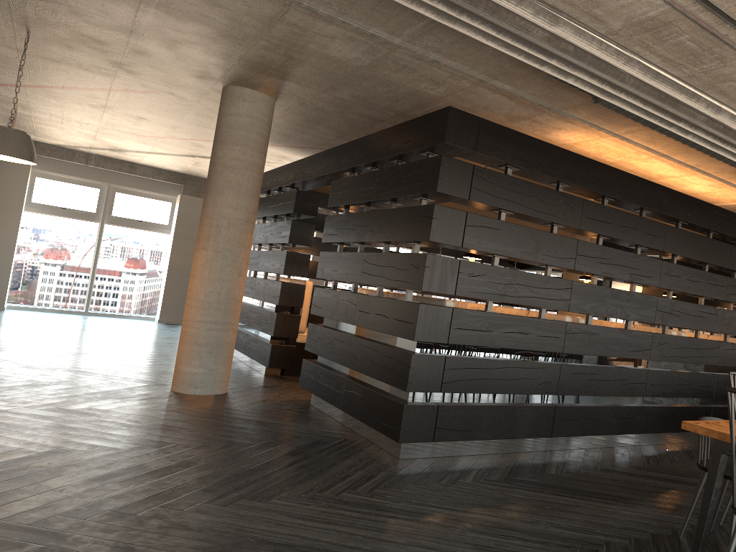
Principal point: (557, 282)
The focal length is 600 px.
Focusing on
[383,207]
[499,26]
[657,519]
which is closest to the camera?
[499,26]

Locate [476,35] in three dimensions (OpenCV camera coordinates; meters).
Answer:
(-0.46, -1.37, 3.31)

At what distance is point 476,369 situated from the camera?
4.90 m

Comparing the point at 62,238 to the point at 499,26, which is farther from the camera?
the point at 62,238

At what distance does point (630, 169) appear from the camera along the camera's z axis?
7217mm

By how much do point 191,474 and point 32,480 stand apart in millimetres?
736

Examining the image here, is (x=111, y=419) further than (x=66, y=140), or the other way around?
(x=66, y=140)

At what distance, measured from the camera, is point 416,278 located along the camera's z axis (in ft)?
15.3

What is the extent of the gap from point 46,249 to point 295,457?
35.5 feet

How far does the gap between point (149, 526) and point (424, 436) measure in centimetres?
200

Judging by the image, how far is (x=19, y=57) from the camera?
19.9ft

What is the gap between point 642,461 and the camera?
5589mm

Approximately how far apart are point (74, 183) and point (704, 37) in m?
13.0

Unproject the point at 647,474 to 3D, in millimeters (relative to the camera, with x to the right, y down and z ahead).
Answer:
(784, 1655, 5153)

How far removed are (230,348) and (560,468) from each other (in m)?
3.68

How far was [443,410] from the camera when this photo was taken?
472 cm

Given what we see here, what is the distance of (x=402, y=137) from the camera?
5217mm

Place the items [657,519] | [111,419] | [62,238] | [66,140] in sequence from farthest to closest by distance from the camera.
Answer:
[62,238], [66,140], [111,419], [657,519]

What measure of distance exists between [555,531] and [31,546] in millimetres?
2433

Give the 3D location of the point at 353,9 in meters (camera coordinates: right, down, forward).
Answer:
(-1.38, -1.83, 4.02)

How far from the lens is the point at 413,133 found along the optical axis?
5.06m

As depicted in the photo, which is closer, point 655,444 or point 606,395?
point 606,395

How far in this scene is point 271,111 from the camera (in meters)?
6.28
